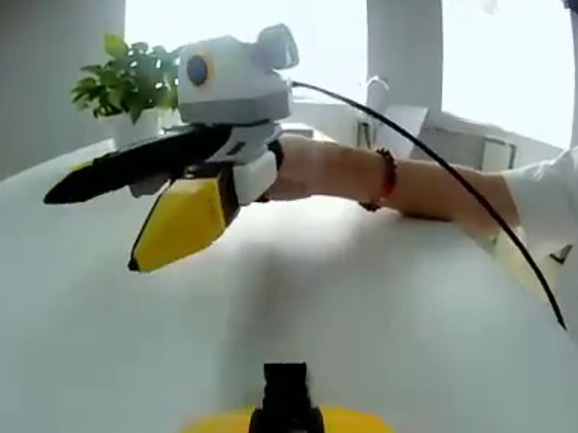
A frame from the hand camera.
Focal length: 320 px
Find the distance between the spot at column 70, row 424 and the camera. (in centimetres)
9.2 cm
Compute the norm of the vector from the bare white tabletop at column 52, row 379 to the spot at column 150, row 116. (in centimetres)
74.5 cm
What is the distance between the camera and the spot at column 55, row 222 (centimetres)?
33.2 cm
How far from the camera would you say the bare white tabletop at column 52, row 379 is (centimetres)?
11.4 cm
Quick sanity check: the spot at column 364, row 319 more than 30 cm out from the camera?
nope
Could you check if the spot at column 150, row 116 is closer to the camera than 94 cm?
yep
